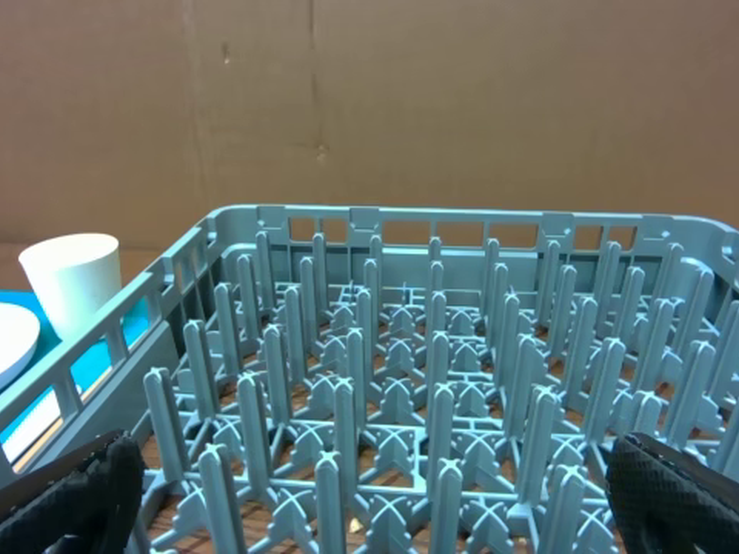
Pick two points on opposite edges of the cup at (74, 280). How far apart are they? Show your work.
Real size ≈ 7.2 cm
Edges: (38, 298), (118, 261)
Size in the image = √((118 - 38)² + (298 - 261)²) = 88 px
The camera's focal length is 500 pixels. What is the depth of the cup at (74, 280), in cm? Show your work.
Depth = focal length × real size / size in the image = 500 × 7.2 / 88 = 40.9 cm
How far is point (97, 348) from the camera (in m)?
0.451
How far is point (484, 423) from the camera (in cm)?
35.0
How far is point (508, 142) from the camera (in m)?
0.558
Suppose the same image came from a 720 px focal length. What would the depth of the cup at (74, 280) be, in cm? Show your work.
Depth = focal length × real size / size in the image = 720 × 7.2 / 88 = 58.9 cm
